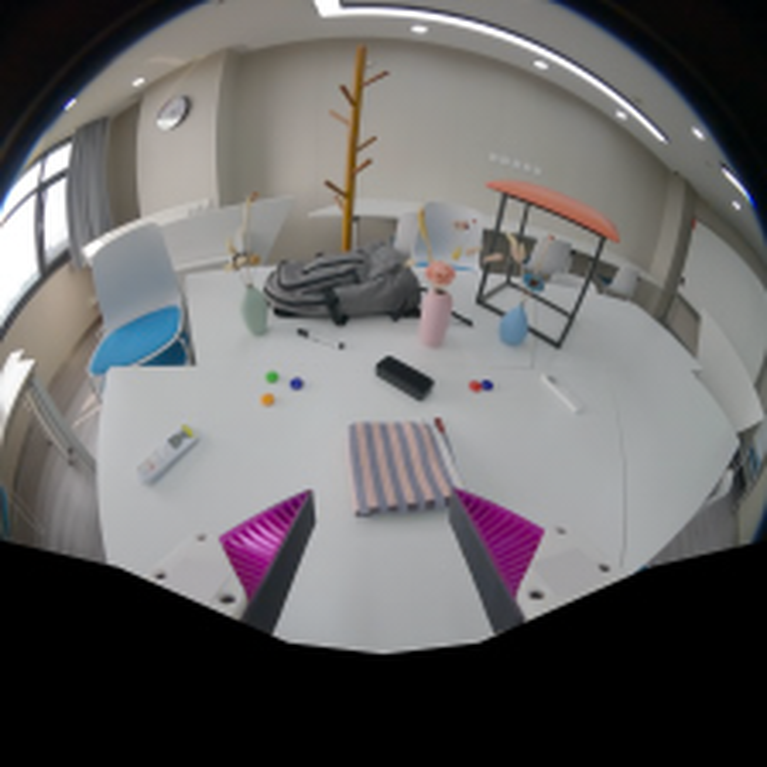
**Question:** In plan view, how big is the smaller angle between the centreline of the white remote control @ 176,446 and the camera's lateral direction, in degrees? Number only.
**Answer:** 58

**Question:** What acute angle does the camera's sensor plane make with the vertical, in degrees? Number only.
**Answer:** 44

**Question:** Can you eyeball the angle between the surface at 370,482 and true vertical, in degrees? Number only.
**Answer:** 84

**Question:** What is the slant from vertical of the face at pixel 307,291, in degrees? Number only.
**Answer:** 55

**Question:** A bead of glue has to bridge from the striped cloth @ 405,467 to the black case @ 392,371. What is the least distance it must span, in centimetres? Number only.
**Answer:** 7.7

